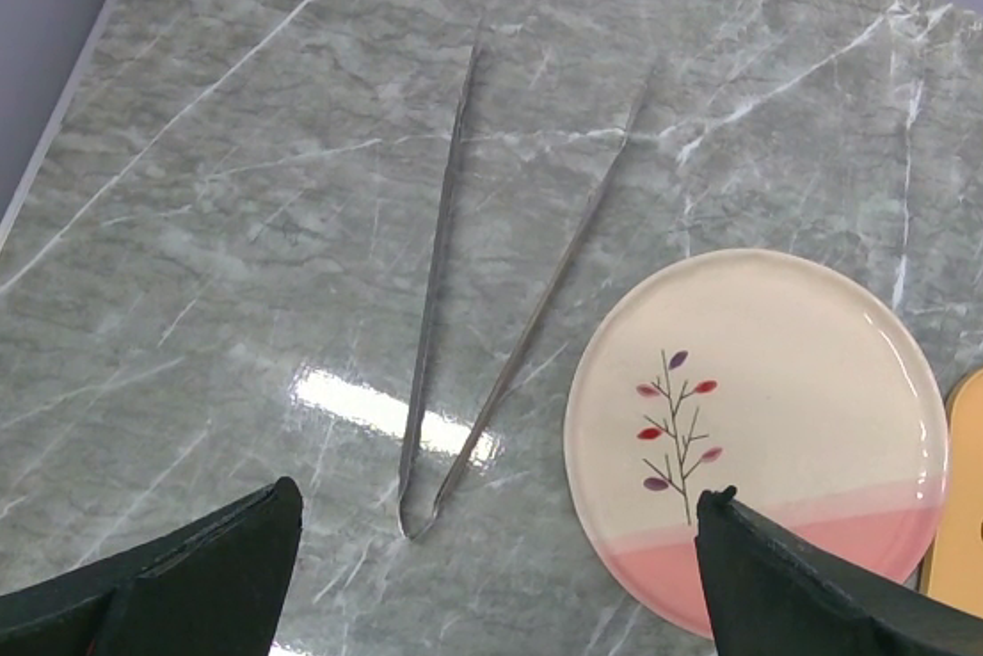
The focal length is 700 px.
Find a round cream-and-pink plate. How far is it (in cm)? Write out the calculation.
Position in the image: (749, 370)
Edges: (570, 483), (933, 380)
Apparent size = √((933 − 570)² + (483 − 380)²) = 377 px
Actual size ≈ 20.6 cm
Depth = focal length × actual size / apparent size = 700 × 20.6 / 377 = 38.2 cm
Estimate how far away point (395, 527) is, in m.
0.356
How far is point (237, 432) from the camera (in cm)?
35.4
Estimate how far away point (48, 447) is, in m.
0.345
